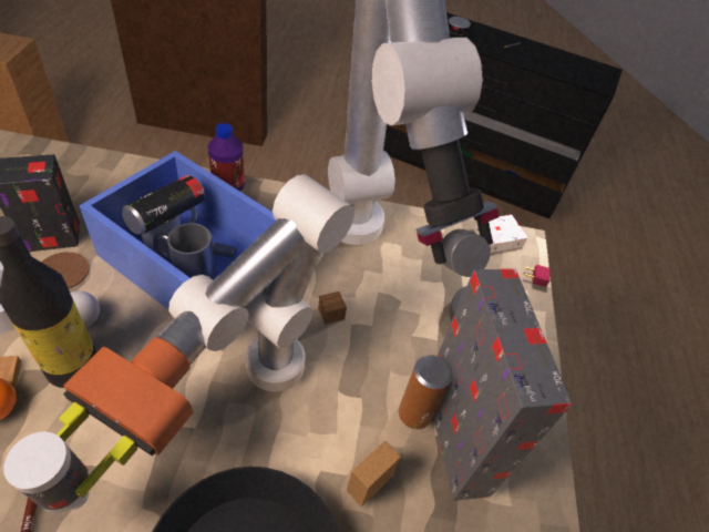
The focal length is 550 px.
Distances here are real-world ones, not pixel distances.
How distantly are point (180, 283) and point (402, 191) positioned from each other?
1.671 m

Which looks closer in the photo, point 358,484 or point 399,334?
point 358,484

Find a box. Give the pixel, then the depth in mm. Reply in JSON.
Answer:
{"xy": [495, 385], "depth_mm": 619}

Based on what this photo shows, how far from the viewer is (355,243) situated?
3.483ft

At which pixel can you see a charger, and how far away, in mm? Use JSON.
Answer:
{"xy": [540, 275], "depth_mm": 1045}

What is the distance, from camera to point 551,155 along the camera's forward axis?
209.9 cm

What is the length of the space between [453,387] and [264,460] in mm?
285

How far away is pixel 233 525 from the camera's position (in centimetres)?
71.4

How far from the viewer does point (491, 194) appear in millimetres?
2415

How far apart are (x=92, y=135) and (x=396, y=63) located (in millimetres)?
2184

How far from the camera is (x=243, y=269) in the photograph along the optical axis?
0.684 meters

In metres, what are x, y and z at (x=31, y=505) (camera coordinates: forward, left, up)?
(0.695, 0.407, -0.302)

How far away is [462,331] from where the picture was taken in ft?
2.351

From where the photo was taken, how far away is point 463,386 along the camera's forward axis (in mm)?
718

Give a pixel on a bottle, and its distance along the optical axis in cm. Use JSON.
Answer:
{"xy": [41, 309], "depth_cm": 68.0}

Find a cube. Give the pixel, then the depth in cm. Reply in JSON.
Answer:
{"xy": [331, 307], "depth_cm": 92.0}

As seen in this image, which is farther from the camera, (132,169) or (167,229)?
(132,169)

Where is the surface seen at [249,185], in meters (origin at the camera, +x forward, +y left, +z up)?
(1.147, 0.218, 0.167)

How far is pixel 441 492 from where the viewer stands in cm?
77.6

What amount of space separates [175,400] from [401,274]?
0.523 m

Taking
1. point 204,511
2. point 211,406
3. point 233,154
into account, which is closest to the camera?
point 204,511
